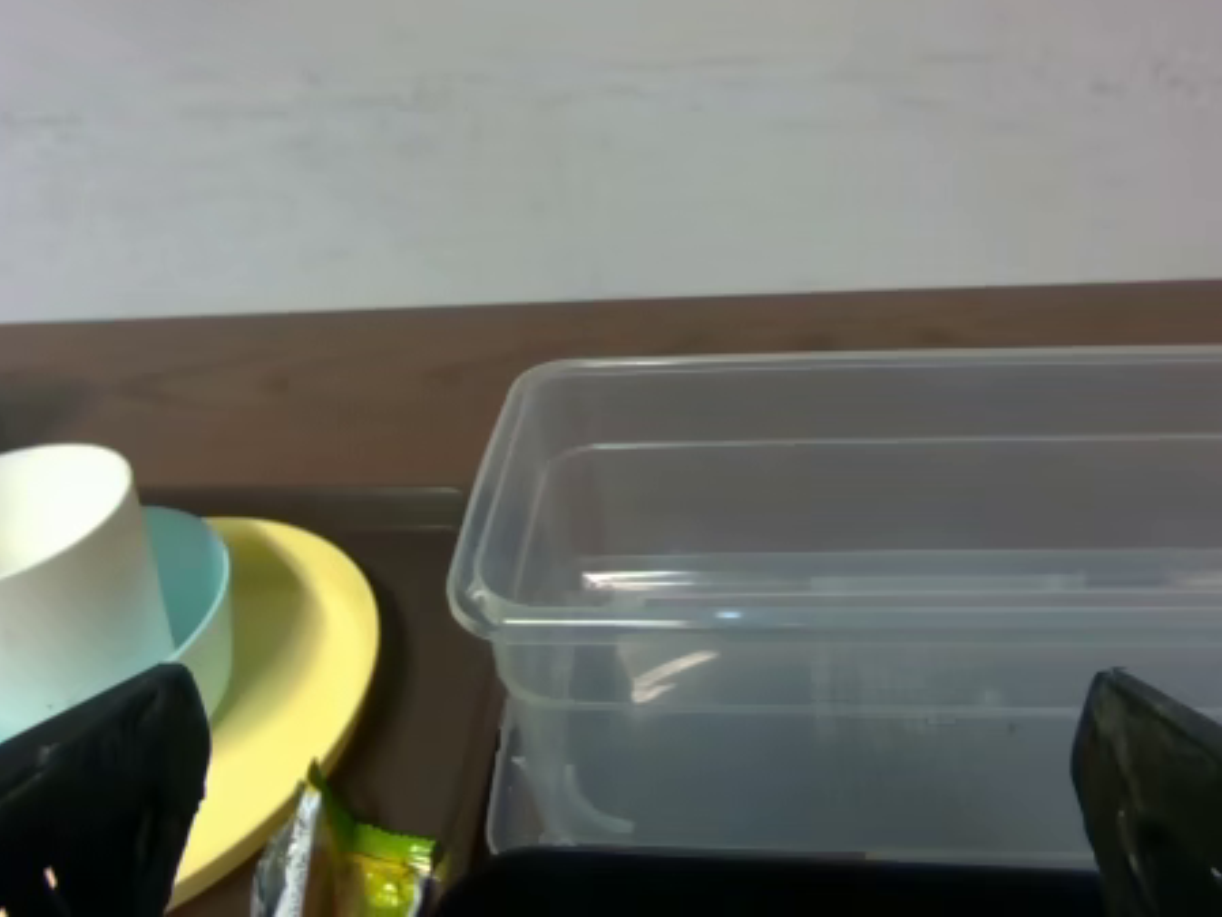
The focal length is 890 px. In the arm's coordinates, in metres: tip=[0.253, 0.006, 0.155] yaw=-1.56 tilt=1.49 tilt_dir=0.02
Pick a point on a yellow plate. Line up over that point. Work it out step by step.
Yellow plate: pixel (300, 591)
Where the gripper would land: below the picture
Error right in the picture ≈ -0.145 m
Error up in the picture ≈ 0.206 m
Picture right, in the arm's axes = (cos(yaw), sin(yaw)) = (cos(-1.56), sin(-1.56)) = (0.011, -1.000)
Picture up, in the arm's axes = (-sin(yaw), cos(yaw)) = (1.000, 0.011)
Move = error right × picture right + error up × picture up = -0.145 × (0.011, -1.000) + 0.206 × (1.000, 0.011) = (0.204, 0.147) m
Goal = tip + move = (0.253, 0.006) + (0.204, 0.147) = (0.457, 0.153) m
Distance to move = √(0.204² + 0.147²) = 0.251 m
Lined up already (within 0.02 m)? 0.251 ≥ 0.02, so no
